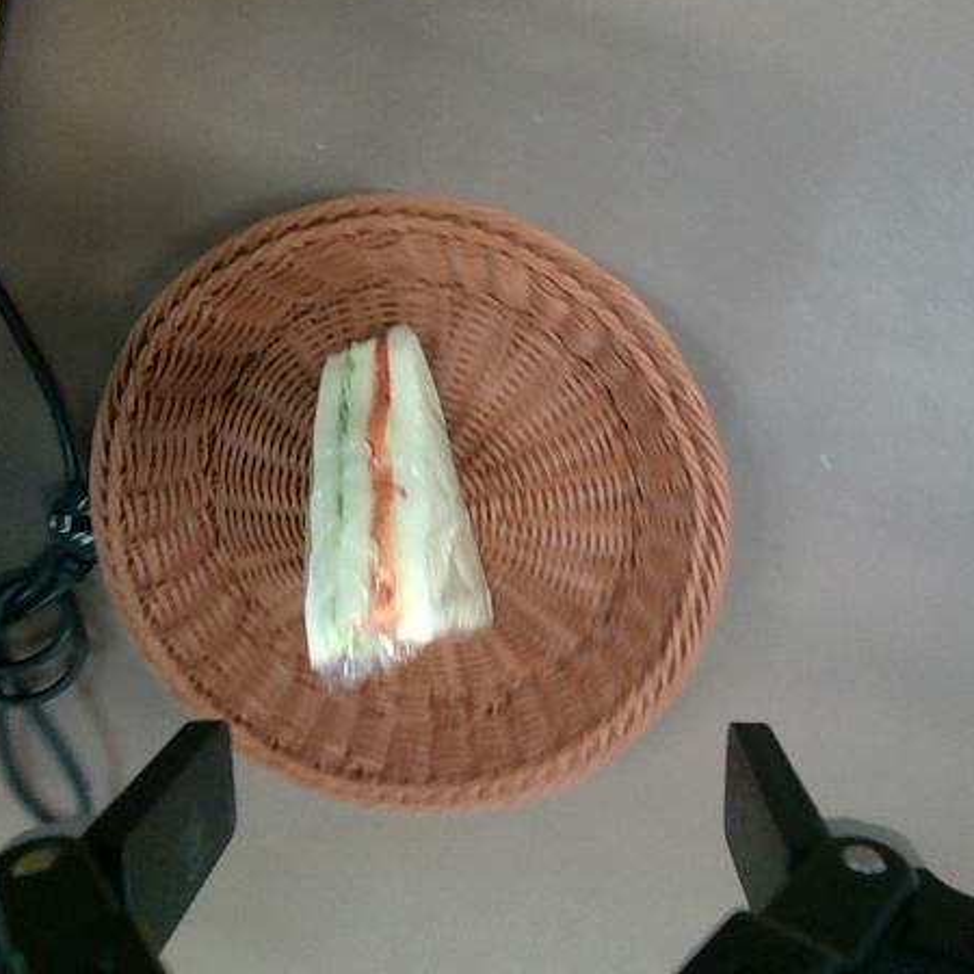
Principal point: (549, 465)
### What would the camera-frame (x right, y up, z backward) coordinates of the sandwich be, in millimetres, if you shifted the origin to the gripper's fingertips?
-51, 34, -170

